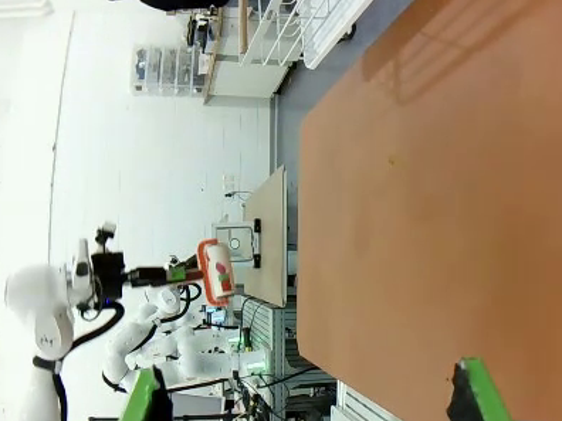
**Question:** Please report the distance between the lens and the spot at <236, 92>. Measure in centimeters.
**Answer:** Estimated at 355.2 cm.

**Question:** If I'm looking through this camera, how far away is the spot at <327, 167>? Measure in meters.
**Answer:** Depth: 1.211 m.

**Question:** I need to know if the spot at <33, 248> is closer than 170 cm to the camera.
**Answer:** nope

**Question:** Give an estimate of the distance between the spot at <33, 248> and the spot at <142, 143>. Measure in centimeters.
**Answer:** 100.6 cm

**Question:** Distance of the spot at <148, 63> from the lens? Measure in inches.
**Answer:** 135.9 in, roughly.

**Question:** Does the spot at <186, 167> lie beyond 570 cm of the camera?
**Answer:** nope

